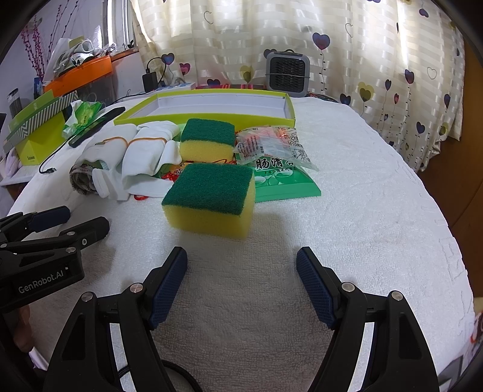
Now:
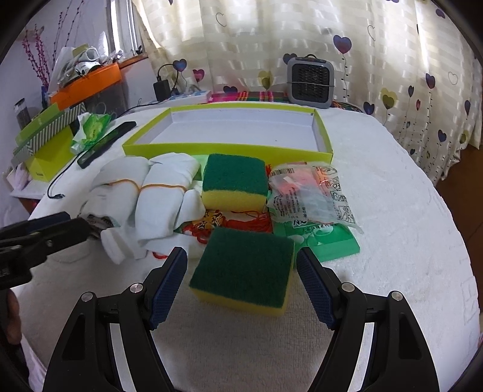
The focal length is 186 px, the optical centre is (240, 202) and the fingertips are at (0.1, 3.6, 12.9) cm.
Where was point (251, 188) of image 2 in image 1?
[220, 139]
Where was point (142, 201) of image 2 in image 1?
[129, 150]
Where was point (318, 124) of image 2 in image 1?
[288, 103]
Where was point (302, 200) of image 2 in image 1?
[261, 142]
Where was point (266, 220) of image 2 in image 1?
[232, 163]
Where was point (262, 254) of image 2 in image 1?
[225, 177]
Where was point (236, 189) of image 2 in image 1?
[207, 139]
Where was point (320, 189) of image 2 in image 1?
[279, 139]
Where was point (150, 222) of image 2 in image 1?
[135, 162]
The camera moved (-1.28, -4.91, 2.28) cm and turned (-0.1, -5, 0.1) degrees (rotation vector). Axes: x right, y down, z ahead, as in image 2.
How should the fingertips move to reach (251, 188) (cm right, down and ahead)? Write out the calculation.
Match in image 1: (220, 139)
Lens distortion: small
With the camera's turn undone = (220, 139) rotated by (0.1, 5, -0.1) degrees = (236, 139)
Shift in y = 139 - 188 = -49 px
Pixels from centre = 139 - 202 = -63 px
Depth = (focal length × move down - pixels from centre × move ahead) / shift = (186 × (-4.91) - (-63) × 2.28) / (-49) = (-913.26 - (-143.64)) / (-49) = -769.62 / (-49) = 15.7 cm
Right of the camera = (x - centre x) × depth / focal length = (251 - 240) × 15.7 / 186 = 0.9 cm
Down from the camera = (y - centre y) × depth / focal length = (188 - 202) × 15.7 / 186 = -1.2 cm
Offset = (right, down, depth) - fingertips = (0.9, -1.2, 15.7) - (0.1, 3.6, 12.9) = (0.8, -4.8, 2.8) cm
Would closing now pinch that exact spot? no
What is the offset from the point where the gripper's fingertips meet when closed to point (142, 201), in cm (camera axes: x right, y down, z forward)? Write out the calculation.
Match in image 1: (129, 150)
Lens distortion: too large to triangulate
Depth by eye ≈ 13.5 cm
Right of the camera ≈ -7.9 cm
Down from the camera ≈ 0.0 cm
Offset = (right, down, depth) - fingertips = (-7.9, 0.0, 13.5) - (0.1, 3.6, 12.9) = (-8.0, -3.6, 0.6) cm
Would closing now pinch that exact spot? no
